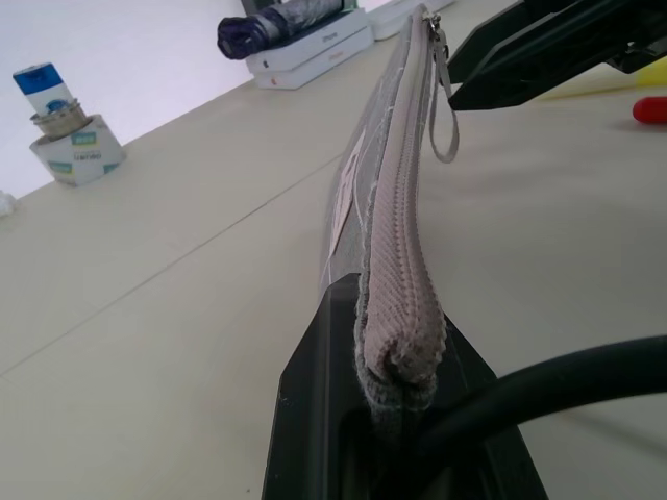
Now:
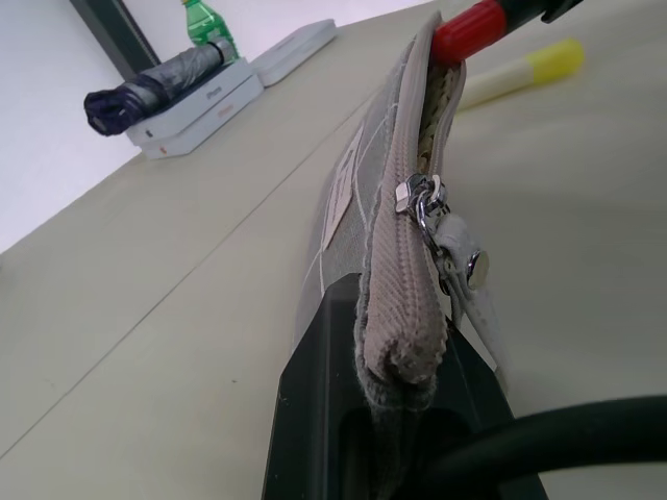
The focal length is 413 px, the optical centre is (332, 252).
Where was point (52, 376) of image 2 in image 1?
[176, 239]
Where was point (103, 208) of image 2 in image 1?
[215, 123]
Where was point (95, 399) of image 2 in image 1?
[211, 259]
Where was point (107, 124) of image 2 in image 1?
[234, 48]
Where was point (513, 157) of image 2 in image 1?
[589, 144]
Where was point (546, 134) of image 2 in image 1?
[626, 131]
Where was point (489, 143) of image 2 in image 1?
[572, 129]
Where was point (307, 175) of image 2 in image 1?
hidden
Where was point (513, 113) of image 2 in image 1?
[603, 106]
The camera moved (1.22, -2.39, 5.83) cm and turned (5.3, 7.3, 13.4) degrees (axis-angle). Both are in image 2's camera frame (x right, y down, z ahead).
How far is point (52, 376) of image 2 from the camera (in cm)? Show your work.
Same point in image 1: (176, 239)
Lens distortion: small
Corrected for the turn = (176, 239) rotated by (-5.3, -7.3, -13.4) degrees = (118, 323)
Disparity in x = 118 - 52 = 66 px
Pixels from centre = 118 - 332 = -214 px
Depth = (focal length * move right - pixels from centre * move ahead) / disparity = (413 * 1.22 - (-214) * 5.83) / 66 = (503.86 - (-1247.62)) / 66 = 1751.48 / 66 = 26.5 cm
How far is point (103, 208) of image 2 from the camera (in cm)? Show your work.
Same point in image 1: (215, 123)
Lens distortion: small
Corrected for the turn = (215, 123) rotated by (-5.3, -7.3, -13.4) degrees = (136, 196)
Disparity in x = 136 - 103 = 33 px
Pixels from centre = 136 - 332 = -196 px
Depth = (focal length * move right - pixels from centre * move ahead) / disparity = (413 * 1.22 - (-196) * 5.83) / 33 = (503.86 - (-1142.68)) / 33 = 1646.54 / 33 = 49.9 cm
